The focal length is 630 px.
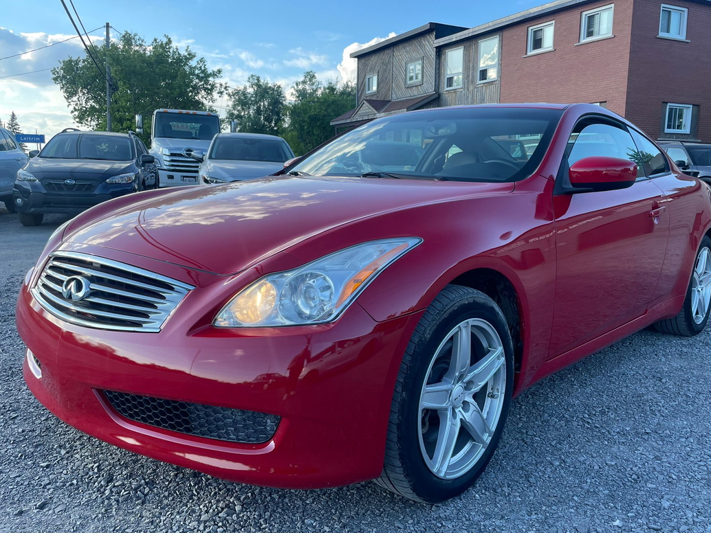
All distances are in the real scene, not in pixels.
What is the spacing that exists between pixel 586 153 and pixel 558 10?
69.4ft

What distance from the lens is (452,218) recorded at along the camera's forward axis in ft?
7.49

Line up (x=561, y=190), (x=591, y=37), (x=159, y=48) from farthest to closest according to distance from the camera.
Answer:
(x=159, y=48)
(x=591, y=37)
(x=561, y=190)

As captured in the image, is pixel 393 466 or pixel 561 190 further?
pixel 561 190

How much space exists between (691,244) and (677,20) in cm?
1953

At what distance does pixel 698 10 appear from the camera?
20434mm

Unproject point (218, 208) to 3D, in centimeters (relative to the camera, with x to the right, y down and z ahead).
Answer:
(-56, -24, 256)

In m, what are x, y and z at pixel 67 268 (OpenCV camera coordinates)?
(-1.03, 0.01, 2.24)

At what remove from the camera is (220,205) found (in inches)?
103

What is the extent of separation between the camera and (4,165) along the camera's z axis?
11.5 metres

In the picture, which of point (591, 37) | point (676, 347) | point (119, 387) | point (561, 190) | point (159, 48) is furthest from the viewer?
point (159, 48)

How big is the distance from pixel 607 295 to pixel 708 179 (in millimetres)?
11863

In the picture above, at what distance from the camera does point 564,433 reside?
9.30ft

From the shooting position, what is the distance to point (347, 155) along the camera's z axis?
3.55 m

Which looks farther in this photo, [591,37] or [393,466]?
[591,37]

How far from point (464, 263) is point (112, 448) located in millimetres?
1581

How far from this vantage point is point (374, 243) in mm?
2042

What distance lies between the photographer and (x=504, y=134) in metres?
3.17

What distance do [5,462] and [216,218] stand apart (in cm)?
124

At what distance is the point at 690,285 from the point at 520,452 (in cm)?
230

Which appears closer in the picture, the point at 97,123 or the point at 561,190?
the point at 561,190

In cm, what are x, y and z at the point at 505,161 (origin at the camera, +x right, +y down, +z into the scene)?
(71, -50, 298)

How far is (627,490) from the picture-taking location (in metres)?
2.35
